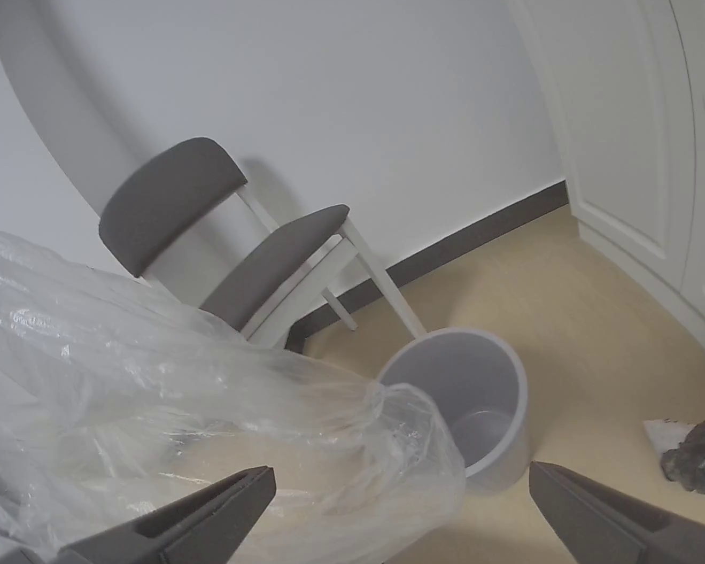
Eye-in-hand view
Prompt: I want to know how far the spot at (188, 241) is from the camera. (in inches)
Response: Somewhere near 34.7 in.

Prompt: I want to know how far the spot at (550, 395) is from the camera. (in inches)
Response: Somewhere near 16.5 in.

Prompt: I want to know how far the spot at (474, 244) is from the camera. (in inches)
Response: Somewhere near 36.3 in.

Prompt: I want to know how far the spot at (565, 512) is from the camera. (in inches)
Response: Somewhere near 1.8 in.

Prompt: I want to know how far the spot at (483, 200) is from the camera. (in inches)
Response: Somewhere near 33.3 in.

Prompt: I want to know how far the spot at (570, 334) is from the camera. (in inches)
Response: Somewhere near 19.0 in.

